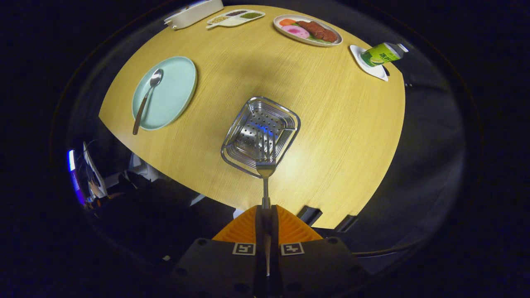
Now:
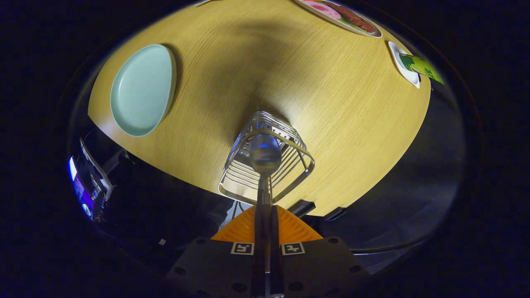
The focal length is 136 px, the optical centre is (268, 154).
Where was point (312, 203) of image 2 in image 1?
[318, 209]
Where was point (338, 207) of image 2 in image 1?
[348, 216]
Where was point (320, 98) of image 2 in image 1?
[302, 100]
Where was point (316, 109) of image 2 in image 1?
[301, 108]
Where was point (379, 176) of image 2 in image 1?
[380, 172]
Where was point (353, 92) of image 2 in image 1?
[328, 93]
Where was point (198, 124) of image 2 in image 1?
[206, 124]
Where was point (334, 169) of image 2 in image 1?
[331, 165]
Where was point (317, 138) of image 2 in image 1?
[307, 133]
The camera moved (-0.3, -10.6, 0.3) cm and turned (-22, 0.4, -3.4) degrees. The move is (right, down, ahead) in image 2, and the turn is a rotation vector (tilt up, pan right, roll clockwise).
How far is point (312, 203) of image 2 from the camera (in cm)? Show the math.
Same point in image 1: (318, 209)
Lens distortion: too large to triangulate
Depth by eye ≈ 31.8 cm
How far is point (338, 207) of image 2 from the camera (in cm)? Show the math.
Same point in image 1: (348, 216)
Lens distortion: too large to triangulate
Depth by eye ≈ 35.1 cm
